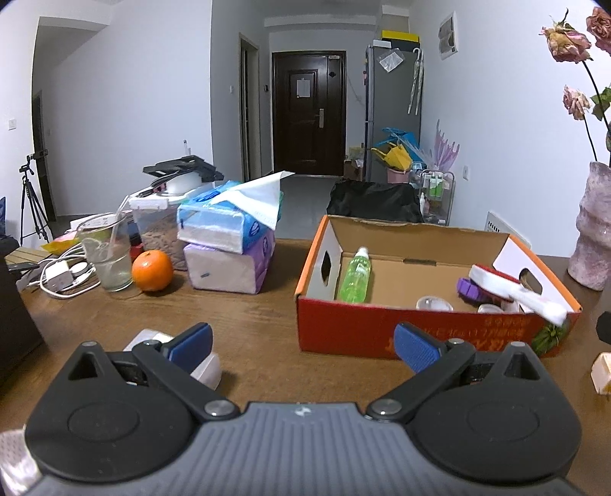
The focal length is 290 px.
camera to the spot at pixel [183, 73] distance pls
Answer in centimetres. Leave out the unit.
209.8
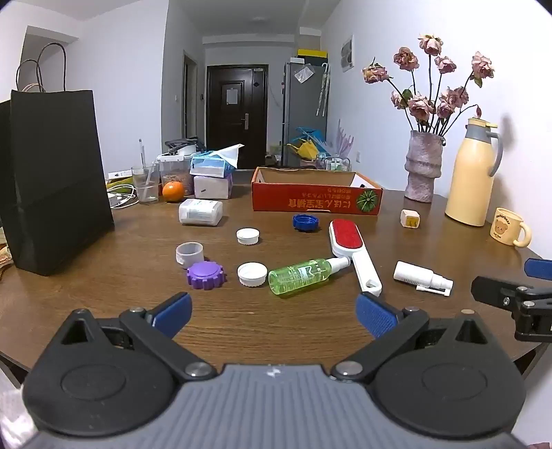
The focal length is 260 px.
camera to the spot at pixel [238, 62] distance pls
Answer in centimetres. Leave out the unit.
412.6
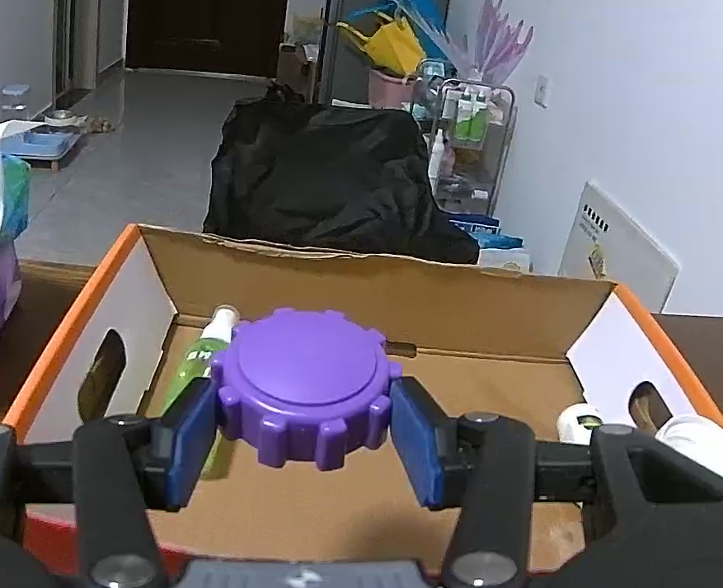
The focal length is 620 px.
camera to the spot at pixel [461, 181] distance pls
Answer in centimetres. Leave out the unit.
199.3
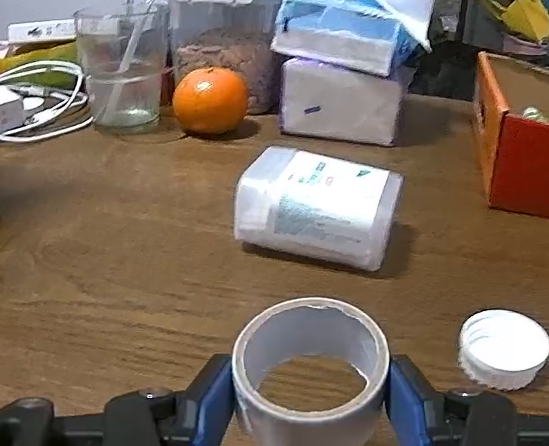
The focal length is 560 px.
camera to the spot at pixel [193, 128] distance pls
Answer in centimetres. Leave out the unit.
47.1
